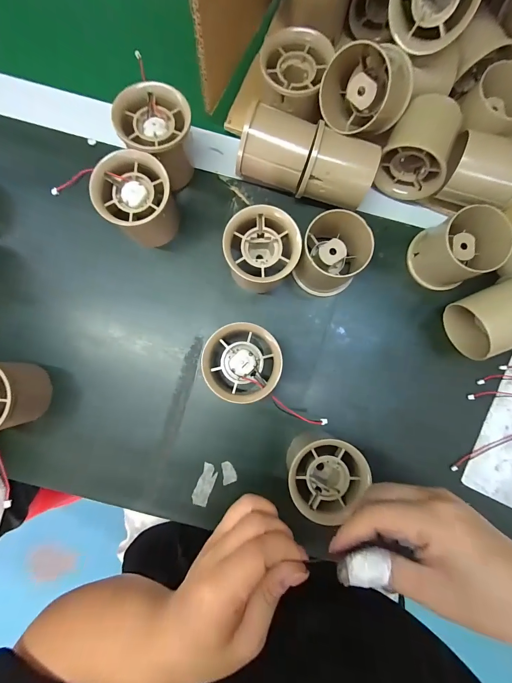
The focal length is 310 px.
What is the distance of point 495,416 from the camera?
267mm

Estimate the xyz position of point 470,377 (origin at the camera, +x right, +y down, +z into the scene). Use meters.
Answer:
(0.185, 0.032, 0.267)

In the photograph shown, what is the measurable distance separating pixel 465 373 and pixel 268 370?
178mm

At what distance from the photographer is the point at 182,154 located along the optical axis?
252mm

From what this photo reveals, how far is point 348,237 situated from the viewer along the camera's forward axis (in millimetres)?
256

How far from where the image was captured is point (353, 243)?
10.06 inches

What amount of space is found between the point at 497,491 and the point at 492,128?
11.67 inches

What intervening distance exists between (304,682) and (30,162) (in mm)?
526

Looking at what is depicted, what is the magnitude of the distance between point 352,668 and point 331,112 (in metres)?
0.469

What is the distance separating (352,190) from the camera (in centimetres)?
24.2

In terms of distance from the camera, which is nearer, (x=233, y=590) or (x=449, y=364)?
(x=233, y=590)

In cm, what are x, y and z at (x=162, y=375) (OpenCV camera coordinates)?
(-9.8, 3.6, 32.4)

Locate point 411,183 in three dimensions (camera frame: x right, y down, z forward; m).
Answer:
(0.132, -0.134, 0.262)

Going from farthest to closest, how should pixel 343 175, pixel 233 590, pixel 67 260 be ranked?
pixel 67 260 > pixel 343 175 > pixel 233 590

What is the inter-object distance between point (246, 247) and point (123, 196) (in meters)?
0.097

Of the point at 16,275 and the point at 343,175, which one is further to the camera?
the point at 16,275

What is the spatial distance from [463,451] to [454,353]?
0.275ft

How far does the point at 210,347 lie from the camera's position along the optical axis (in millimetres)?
219

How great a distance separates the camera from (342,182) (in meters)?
0.238

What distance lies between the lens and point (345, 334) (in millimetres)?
302

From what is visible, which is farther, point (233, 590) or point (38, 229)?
point (38, 229)

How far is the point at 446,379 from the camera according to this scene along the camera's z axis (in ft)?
0.890

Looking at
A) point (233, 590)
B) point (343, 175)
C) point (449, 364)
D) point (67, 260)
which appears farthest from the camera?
point (67, 260)
